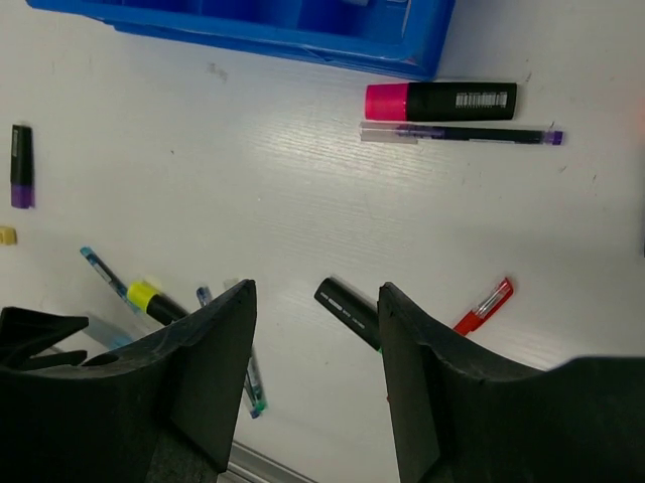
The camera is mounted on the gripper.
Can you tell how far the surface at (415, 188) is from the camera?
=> 12.2 inches
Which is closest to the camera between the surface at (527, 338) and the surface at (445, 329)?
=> The surface at (445, 329)
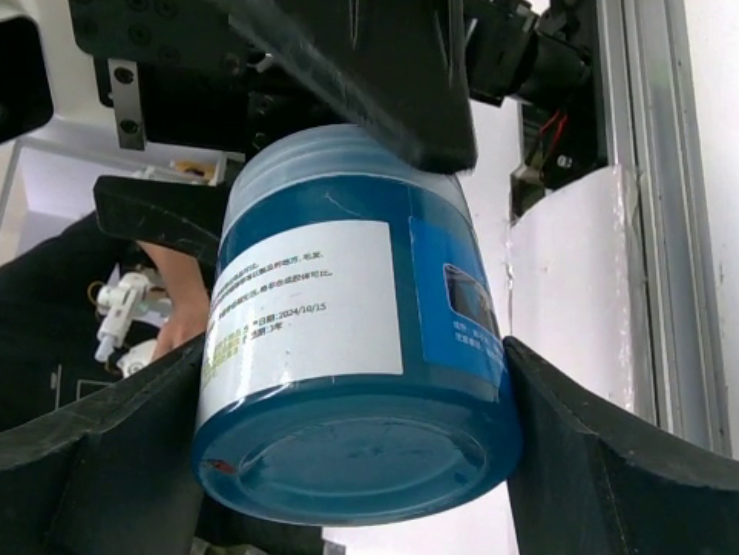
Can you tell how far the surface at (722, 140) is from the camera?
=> 15.9 inches
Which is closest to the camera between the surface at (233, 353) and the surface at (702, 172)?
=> The surface at (233, 353)
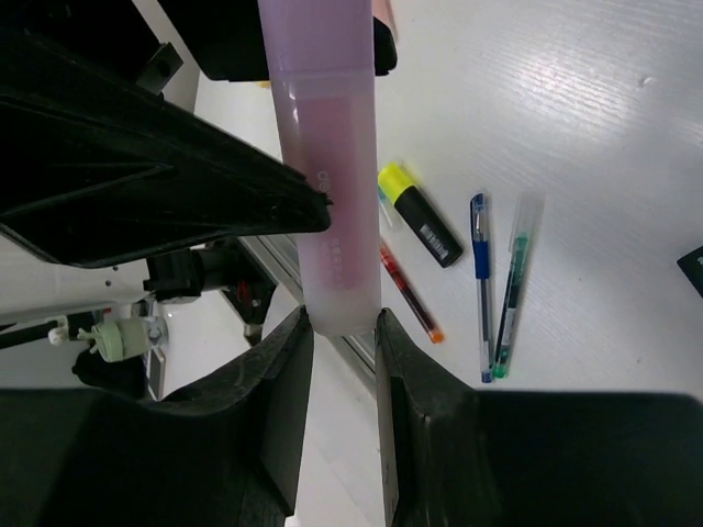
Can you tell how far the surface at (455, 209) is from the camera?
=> 13.9 inches
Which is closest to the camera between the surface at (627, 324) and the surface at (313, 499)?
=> The surface at (627, 324)
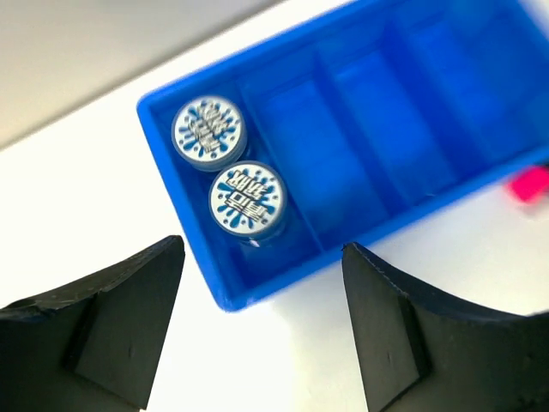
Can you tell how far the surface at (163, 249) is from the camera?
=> 5.0 inches
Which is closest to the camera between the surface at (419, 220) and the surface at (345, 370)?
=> The surface at (419, 220)
